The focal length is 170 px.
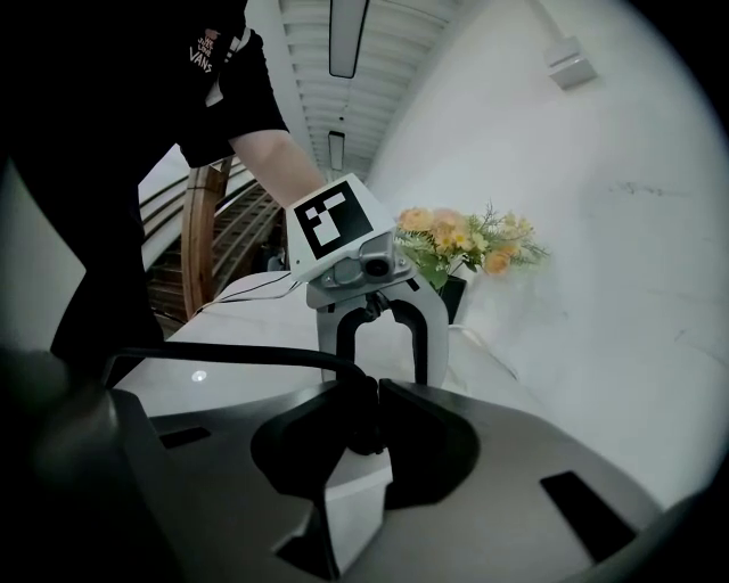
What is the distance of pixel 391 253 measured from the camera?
0.127m

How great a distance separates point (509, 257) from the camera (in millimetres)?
205

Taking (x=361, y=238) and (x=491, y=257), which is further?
(x=491, y=257)

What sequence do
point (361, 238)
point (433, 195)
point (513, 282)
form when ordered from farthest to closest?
point (433, 195), point (513, 282), point (361, 238)

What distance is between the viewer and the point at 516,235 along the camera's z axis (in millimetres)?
203

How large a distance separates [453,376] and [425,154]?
89.2 centimetres

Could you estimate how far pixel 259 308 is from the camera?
38.2cm

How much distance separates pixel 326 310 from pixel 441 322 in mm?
104

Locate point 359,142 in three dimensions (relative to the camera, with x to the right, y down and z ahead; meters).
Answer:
(-0.112, -2.016, 1.903)

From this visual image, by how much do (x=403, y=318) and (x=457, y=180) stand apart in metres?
0.514

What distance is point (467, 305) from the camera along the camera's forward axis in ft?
1.237

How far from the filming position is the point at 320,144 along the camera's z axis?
1.940 m

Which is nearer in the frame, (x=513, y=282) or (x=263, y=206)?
(x=513, y=282)

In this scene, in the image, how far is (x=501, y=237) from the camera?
19.8 centimetres

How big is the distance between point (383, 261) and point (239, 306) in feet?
1.355

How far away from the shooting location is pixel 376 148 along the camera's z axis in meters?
1.992

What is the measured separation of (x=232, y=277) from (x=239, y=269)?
0.164 metres

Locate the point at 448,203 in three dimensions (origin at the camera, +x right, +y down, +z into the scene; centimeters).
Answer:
(25.7, -28.2, 48.5)

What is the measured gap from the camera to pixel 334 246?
13.2 cm

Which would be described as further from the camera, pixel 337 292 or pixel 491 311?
pixel 491 311

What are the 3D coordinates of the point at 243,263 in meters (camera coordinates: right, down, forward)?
(-1.459, -0.328, 1.750)

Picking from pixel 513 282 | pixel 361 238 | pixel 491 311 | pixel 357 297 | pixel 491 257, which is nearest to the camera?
pixel 361 238

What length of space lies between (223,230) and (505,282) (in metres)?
2.381
